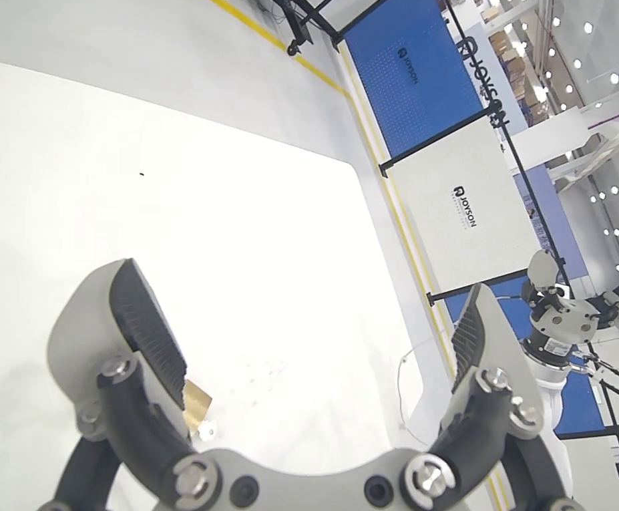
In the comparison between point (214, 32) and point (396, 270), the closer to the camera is point (214, 32).
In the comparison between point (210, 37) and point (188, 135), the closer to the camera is point (188, 135).
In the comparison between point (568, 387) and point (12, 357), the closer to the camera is point (12, 357).
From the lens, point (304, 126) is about 235 cm away.
